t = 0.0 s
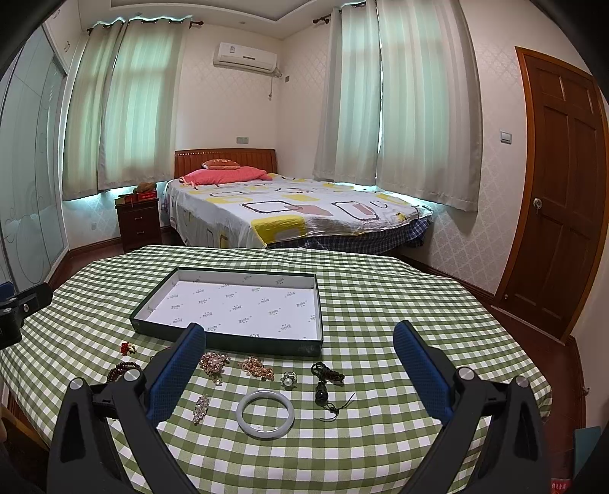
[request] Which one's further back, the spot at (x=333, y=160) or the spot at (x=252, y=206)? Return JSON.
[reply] {"result": "spot at (x=333, y=160)"}
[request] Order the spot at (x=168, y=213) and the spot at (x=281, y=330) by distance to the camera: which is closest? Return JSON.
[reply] {"result": "spot at (x=281, y=330)"}
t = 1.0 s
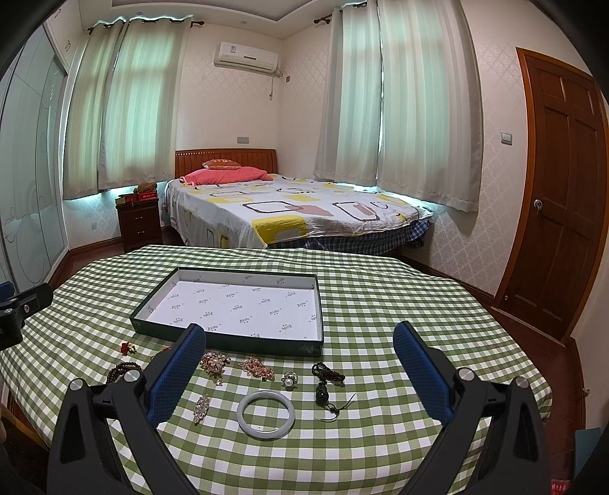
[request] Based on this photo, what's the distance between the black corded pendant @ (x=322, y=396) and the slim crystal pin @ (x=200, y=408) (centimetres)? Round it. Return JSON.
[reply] {"result_cm": 15}
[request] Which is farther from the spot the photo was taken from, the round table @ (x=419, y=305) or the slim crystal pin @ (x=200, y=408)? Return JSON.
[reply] {"result": "round table"}
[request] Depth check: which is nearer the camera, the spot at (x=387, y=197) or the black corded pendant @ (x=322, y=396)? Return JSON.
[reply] {"result": "black corded pendant @ (x=322, y=396)"}
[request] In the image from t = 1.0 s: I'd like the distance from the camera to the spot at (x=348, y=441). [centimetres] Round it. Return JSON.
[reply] {"result_cm": 20}
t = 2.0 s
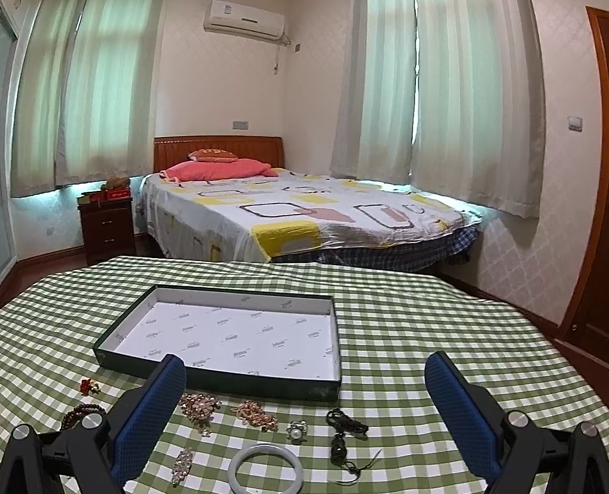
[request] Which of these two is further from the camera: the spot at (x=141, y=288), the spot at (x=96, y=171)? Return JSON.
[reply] {"result": "spot at (x=96, y=171)"}
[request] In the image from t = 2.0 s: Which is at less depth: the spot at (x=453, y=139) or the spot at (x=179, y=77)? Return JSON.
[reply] {"result": "spot at (x=453, y=139)"}
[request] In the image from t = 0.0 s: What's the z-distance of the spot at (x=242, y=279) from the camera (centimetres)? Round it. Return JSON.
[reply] {"result_cm": 51}
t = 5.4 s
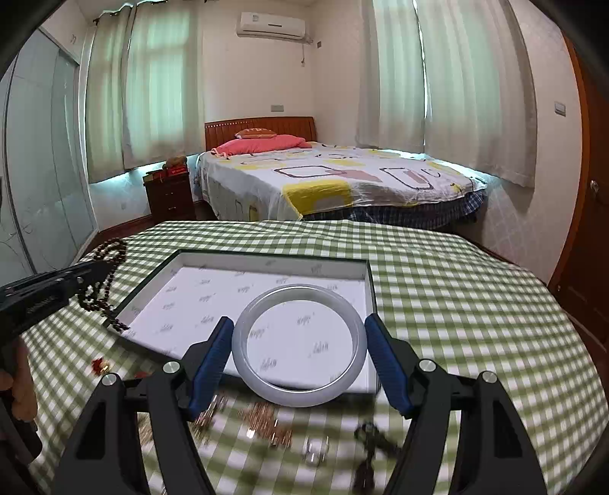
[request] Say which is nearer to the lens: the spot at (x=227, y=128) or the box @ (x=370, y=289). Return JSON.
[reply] {"result": "box @ (x=370, y=289)"}
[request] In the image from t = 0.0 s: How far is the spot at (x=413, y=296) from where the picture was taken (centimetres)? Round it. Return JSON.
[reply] {"result_cm": 50}
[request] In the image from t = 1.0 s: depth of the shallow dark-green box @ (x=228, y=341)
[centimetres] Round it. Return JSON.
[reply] {"result_cm": 32}
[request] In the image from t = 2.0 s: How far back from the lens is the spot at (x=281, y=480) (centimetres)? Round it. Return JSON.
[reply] {"result_cm": 21}
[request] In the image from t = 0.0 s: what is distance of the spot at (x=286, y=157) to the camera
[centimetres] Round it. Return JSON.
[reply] {"result_cm": 282}
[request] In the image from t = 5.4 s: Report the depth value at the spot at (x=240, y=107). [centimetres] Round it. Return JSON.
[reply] {"result_cm": 218}
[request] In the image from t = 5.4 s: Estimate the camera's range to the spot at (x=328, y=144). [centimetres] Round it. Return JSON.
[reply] {"result_cm": 254}
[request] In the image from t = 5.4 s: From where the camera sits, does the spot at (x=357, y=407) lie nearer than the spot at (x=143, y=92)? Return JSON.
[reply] {"result": true}
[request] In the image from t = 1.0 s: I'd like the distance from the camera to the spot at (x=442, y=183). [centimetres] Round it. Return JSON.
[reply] {"result_cm": 139}
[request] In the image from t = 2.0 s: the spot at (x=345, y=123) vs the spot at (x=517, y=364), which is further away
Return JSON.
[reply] {"result": "spot at (x=345, y=123)"}
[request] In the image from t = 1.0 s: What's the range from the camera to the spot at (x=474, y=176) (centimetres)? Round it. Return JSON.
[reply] {"result_cm": 118}
